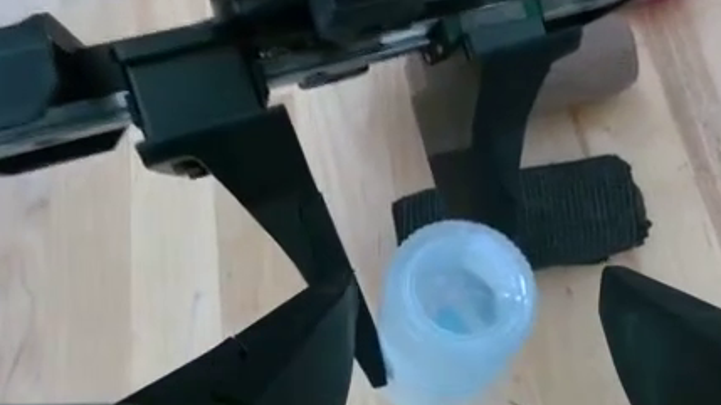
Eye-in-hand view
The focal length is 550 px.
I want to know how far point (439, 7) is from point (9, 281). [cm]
~28.2 cm
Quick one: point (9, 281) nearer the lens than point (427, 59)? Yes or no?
no
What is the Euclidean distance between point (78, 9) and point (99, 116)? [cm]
~27.9 cm
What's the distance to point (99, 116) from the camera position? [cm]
~11.9 cm
